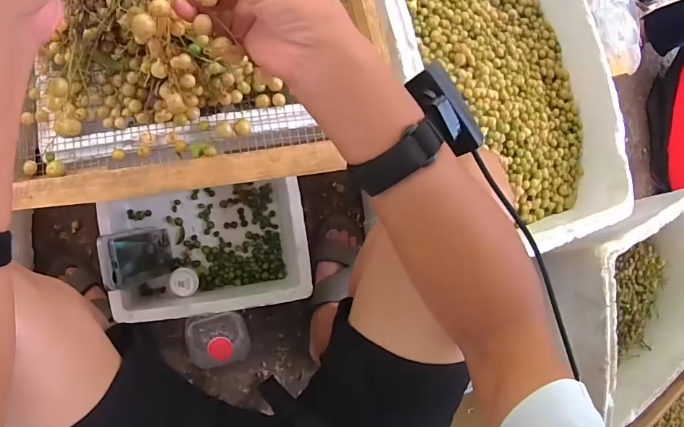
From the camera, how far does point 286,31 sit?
10.42 inches

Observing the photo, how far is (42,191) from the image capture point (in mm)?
371

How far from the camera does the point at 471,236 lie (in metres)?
0.288

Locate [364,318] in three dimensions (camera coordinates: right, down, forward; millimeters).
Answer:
(26, 103, 433)

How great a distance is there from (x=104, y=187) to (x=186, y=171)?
0.086 metres

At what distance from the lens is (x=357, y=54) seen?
266mm

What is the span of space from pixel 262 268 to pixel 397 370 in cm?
32.7

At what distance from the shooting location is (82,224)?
0.673 m

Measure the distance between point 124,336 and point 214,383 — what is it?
40.3cm

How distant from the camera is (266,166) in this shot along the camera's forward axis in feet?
1.459

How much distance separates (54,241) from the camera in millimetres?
647

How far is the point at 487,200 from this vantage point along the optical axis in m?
0.297

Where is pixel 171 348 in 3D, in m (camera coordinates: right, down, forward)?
(-0.283, 0.246, 0.716)

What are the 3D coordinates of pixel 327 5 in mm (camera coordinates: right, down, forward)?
(-3, -127, 253)

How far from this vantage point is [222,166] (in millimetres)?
431
